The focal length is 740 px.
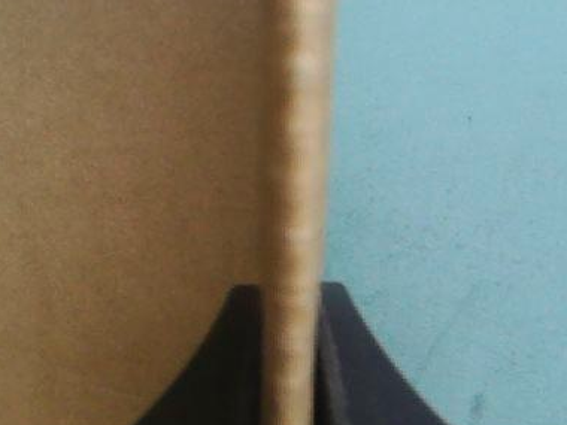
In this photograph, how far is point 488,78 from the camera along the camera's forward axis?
0.401 metres

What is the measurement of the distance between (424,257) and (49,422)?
0.233 m

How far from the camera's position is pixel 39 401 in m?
0.191

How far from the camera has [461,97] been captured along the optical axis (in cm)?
40.0

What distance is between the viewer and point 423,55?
404 mm

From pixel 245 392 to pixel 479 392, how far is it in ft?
1.007

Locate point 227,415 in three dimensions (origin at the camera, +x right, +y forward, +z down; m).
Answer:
(-0.006, 0.083, 0.022)

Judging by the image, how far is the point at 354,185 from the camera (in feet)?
1.282

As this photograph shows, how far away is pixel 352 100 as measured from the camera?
1.311ft

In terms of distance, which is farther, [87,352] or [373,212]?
[373,212]

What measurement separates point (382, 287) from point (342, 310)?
27.6cm

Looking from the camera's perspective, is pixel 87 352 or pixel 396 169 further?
pixel 396 169

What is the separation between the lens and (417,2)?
410 mm

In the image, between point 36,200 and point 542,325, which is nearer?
point 36,200

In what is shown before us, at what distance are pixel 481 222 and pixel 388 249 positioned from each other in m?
0.050

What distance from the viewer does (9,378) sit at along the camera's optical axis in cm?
18.9

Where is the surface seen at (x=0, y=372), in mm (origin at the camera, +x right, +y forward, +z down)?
(-70, 189, 39)

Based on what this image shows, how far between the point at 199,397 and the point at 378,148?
31.9 cm

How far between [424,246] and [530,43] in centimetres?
13.0

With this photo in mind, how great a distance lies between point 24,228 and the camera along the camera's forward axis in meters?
0.178

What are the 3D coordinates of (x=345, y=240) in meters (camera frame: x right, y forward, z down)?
(0.032, 0.385, 0.015)
